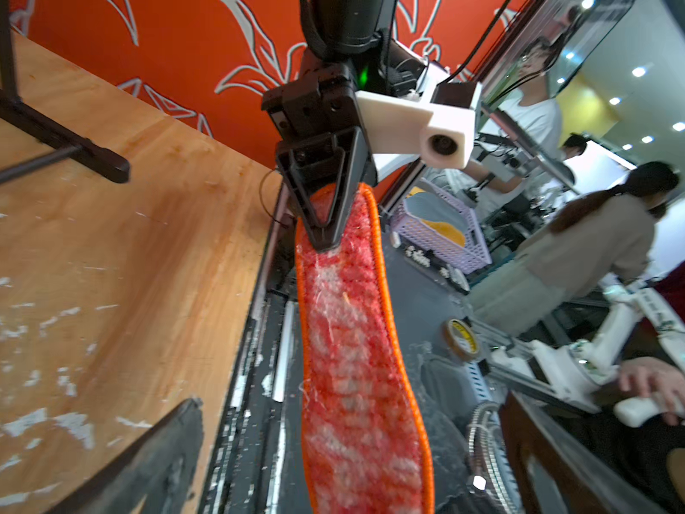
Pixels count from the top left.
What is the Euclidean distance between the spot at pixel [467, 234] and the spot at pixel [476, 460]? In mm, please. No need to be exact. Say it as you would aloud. six hundred fifty-five millimetres
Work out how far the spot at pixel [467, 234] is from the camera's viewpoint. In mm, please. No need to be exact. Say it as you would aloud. nine hundred forty-nine millimetres
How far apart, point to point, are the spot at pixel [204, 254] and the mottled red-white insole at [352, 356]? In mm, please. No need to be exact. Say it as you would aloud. three hundred thirty-four millimetres
